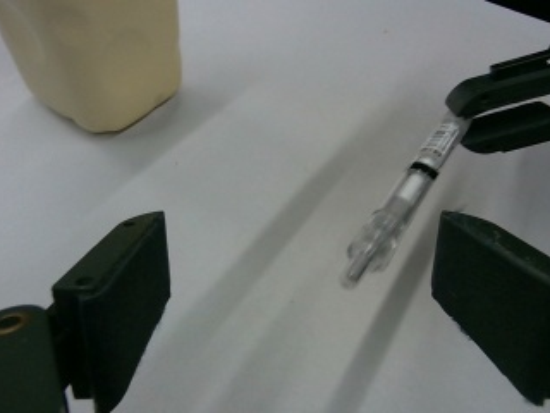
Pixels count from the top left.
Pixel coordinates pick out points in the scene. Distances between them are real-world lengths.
What distance is there between pixel (102, 133) and pixel (305, 310)? Roughly 174 millimeters.
Which one is more in the foreground, pixel (528, 57) or pixel (268, 136)? Pixel (528, 57).
Guess how far pixel (33, 97) is from the lens. Roughly 259 millimeters.
I'm trying to figure out how much farther back pixel (341, 176) is than pixel (518, 107). Any idea? Roughly 87 millimeters.
Is pixel (305, 310) or pixel (102, 133) the nearer one? Pixel (305, 310).
